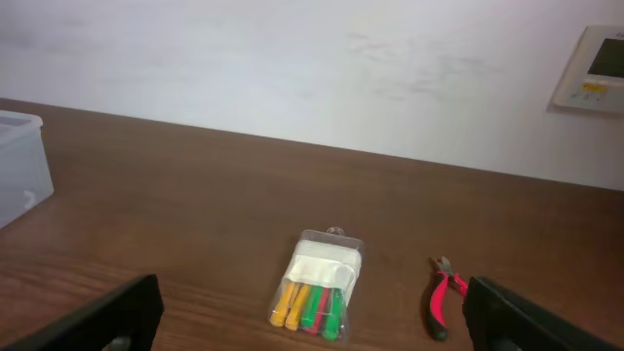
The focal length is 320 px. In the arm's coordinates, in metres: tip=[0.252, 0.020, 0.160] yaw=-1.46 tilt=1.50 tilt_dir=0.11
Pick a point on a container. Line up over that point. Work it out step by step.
Container: pixel (26, 189)
Spot straight below the gripper: below the image
Gap right in the image ~ -0.315 m
Gap up in the image ~ 0.239 m
Image right, in the arm's axes = (cos(yaw), sin(yaw)) = (cos(-1.46), sin(-1.46)) = (0.111, -0.994)
Image up, in the arm's axes = (-sin(yaw), cos(yaw)) = (0.994, 0.111)
Move = gap right * image right + gap up * image up = -0.315 * (0.111, -0.994) + 0.239 * (0.994, 0.111) = (0.203, 0.340) m
New position = tip + move = (0.252, 0.020) + (0.203, 0.340) = (0.455, 0.360) m
Distance to move = sqrt(0.203**2 + 0.340**2) = 0.396 m
Lined up before moving (within 0.02 m)? 0.396 >= 0.02, so no
